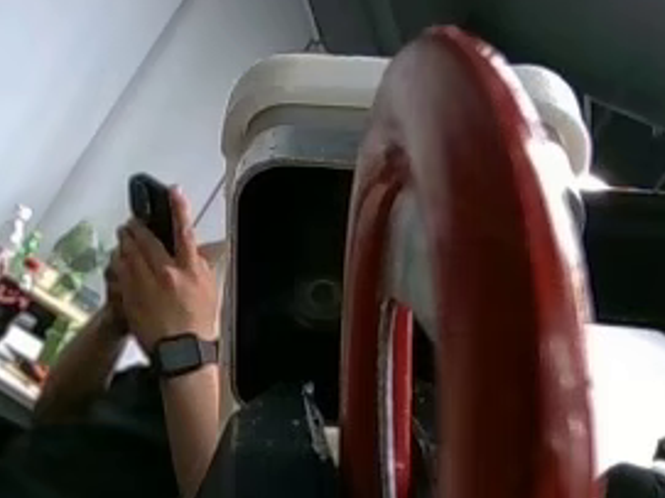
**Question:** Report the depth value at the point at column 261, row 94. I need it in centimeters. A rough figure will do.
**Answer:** Estimated at 16 centimeters.

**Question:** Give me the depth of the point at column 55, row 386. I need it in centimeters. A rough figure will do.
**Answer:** Its depth is about 99 centimeters.

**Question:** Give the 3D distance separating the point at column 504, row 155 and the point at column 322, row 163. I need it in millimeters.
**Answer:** I'd say 90 millimeters.

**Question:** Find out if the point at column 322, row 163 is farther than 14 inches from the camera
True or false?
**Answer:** false

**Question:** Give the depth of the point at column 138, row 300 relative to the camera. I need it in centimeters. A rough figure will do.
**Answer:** About 92 centimeters.

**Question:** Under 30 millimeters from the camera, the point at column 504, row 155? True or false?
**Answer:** false

